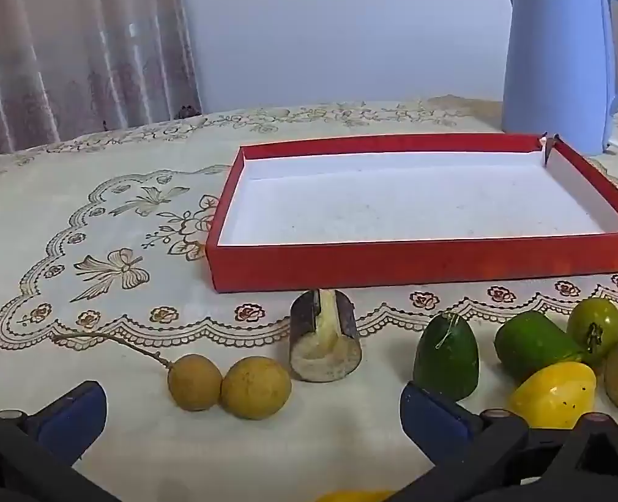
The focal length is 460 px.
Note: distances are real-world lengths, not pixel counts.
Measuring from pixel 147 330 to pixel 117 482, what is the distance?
0.105 m

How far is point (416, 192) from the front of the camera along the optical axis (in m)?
0.389

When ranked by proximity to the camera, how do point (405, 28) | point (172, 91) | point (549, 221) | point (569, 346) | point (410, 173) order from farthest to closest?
point (172, 91) → point (405, 28) → point (410, 173) → point (549, 221) → point (569, 346)

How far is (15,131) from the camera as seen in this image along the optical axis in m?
0.890

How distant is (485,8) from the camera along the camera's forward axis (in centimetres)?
104.4

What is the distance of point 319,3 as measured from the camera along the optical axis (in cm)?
114.2

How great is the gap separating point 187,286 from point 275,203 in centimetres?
12.4

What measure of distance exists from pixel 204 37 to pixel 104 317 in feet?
4.045

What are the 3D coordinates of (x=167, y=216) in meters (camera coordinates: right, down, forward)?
(-0.122, -0.031, 0.385)

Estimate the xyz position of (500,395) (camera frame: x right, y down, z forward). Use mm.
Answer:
(96, 69, 203)

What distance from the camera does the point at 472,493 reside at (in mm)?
66

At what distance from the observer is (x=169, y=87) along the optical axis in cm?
132.1

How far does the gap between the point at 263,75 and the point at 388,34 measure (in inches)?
15.30

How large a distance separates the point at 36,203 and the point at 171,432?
37.4 cm

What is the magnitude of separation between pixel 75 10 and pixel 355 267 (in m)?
1.068

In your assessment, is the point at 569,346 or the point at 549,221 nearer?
the point at 569,346

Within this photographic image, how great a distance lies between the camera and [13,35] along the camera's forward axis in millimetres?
779

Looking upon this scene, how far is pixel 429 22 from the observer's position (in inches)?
43.46

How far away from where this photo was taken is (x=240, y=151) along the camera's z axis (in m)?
0.419

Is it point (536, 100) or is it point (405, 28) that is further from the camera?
point (405, 28)

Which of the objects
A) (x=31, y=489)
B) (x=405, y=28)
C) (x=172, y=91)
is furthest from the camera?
(x=172, y=91)

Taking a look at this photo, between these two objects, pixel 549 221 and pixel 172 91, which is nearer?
pixel 549 221

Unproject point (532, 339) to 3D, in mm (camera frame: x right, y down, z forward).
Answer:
(108, 40, 198)
